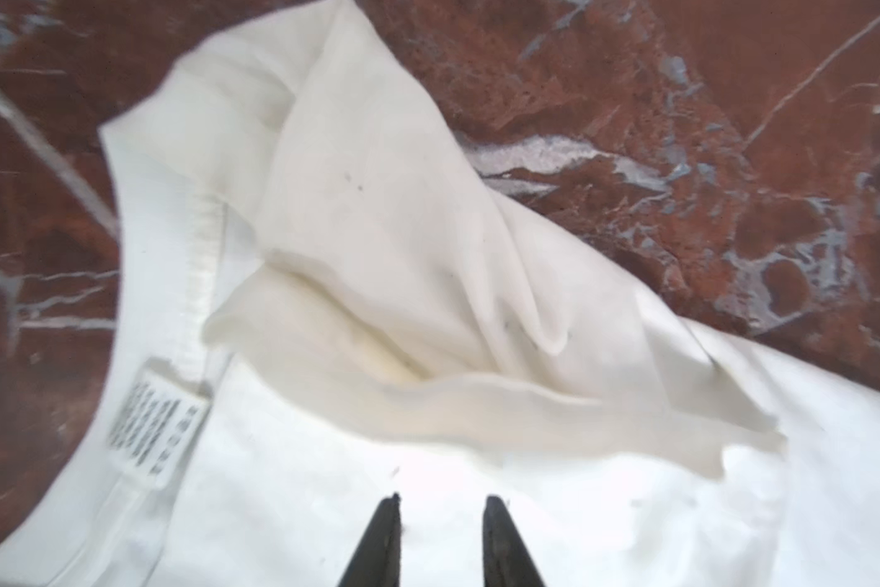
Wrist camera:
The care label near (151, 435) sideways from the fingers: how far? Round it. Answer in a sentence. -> The lateral offset of the care label near (151, 435) from the gripper fingertips is 4 inches to the left.
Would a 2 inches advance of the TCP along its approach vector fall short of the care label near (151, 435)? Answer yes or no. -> No.
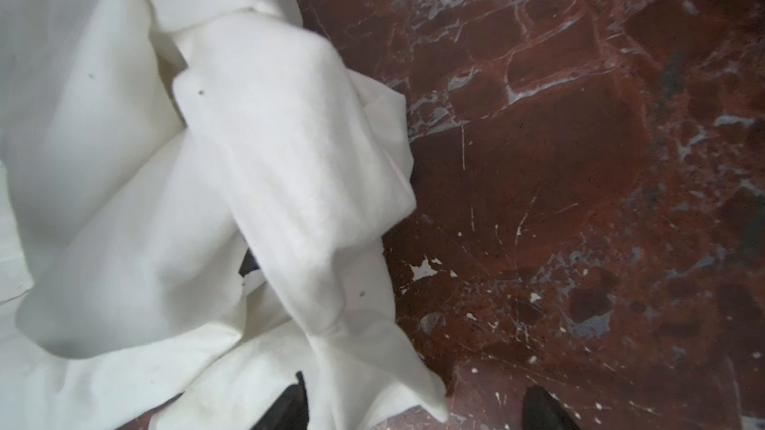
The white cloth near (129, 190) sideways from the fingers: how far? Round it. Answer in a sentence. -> The lateral offset of the white cloth near (129, 190) from the gripper fingertips is 3 inches to the left.
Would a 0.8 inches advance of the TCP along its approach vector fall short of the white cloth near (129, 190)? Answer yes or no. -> Yes.
